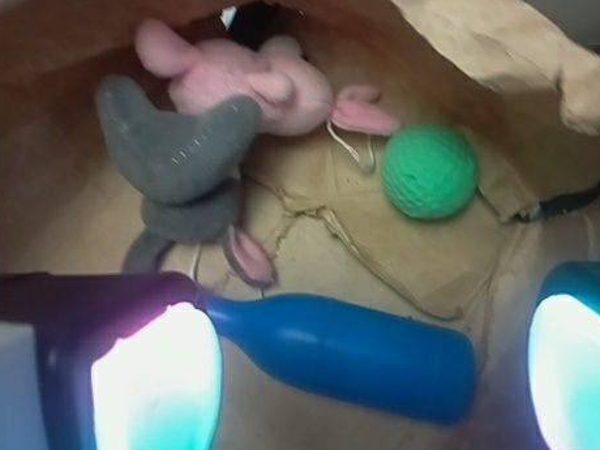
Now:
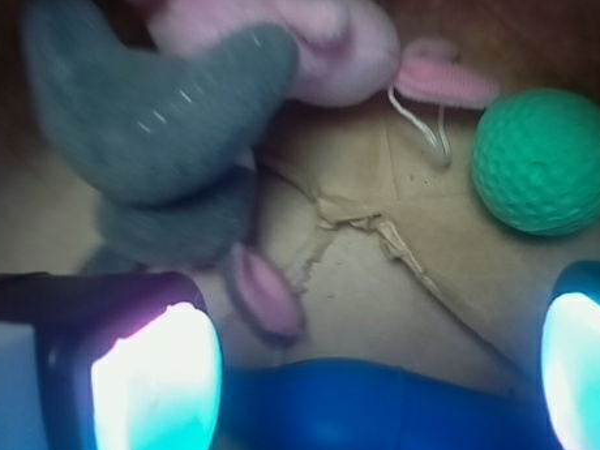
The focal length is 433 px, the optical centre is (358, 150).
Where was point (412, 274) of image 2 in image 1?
[344, 244]
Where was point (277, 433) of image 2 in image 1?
[255, 334]
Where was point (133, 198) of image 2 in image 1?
[168, 200]
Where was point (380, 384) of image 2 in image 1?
[315, 305]
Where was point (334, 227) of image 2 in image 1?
[294, 215]
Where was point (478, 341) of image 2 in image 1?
[387, 286]
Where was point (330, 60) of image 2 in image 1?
[284, 110]
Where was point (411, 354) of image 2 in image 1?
[344, 294]
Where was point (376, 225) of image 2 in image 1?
[321, 213]
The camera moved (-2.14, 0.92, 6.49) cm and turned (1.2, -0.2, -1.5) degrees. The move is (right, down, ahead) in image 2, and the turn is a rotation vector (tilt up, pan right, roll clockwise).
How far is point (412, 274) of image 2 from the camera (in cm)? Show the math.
Match in image 1: (344, 244)
Lens distortion: small
With the camera's turn undone = (344, 244) rotated by (-1.2, 0.2, 1.5) degrees = (343, 253)
Parallax in x = 343 - 412 = -69 px
Pixels from centre = 343 - 358 = -15 px
Depth = (focal length × move right - pixels from centre × move ahead) / parallax = (433 × (-2.14) - (-15) × 6.49) / (-69) = (-926.62 - (-97.35)) / (-69) = -829.27 / (-69) = 12.0 cm
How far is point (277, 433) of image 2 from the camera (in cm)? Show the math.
Match in image 1: (255, 334)
Lens distortion: too large to triangulate
Estimated depth ≈ 8.6 cm
